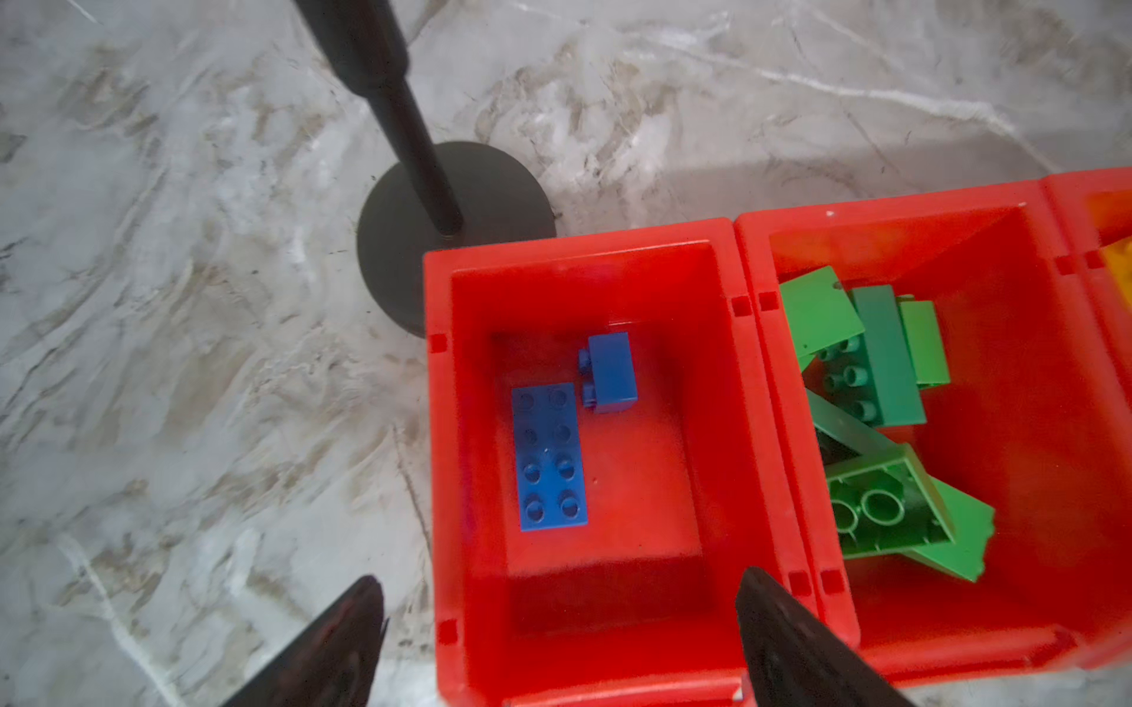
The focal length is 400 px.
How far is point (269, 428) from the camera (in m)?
0.218
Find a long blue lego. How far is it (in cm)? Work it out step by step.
Pixel: (552, 455)
Edges: (515, 460), (581, 454)
Size in the image = sqrt((581 - 515)^2 + (460 - 454)^2) = 66 px
Physical size ≈ 3.2 cm
Distance from the camera = focal length * physical size / size in the image = 400 * 3.2 / 66 = 19.4 cm
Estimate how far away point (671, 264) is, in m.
0.163
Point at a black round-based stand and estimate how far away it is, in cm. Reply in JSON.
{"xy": [484, 183], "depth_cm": 22.7}
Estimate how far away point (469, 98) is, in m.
0.259
